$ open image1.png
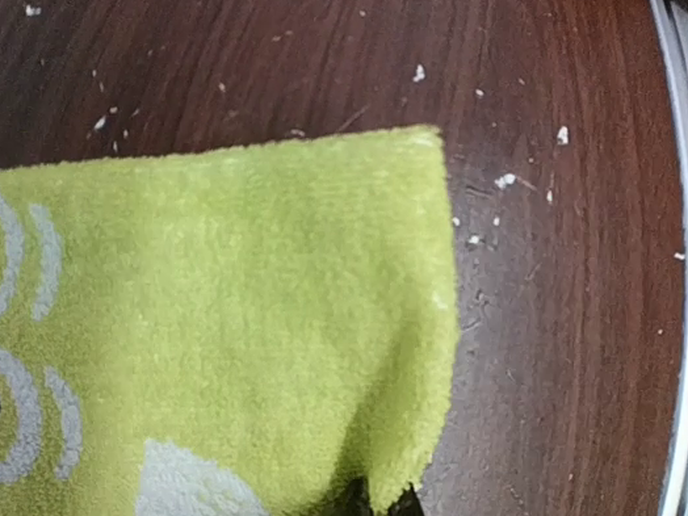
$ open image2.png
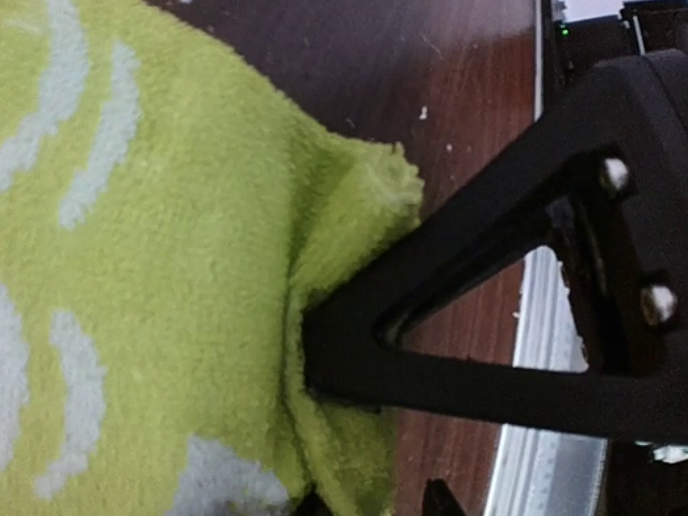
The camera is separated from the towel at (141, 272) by 6.3 centimeters.
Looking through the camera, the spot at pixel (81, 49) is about 5.8 centimeters away.
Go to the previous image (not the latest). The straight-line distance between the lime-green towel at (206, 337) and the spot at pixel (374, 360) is 3.3 centimeters.
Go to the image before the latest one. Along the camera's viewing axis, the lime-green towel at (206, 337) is 8.3 centimeters out.
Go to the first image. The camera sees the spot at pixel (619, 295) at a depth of 12.5 centimeters.
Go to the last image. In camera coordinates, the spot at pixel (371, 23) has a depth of 12.3 centimeters.
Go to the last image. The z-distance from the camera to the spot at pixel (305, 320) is 8.5 centimeters.
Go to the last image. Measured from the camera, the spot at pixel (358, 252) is 8.5 centimeters away.
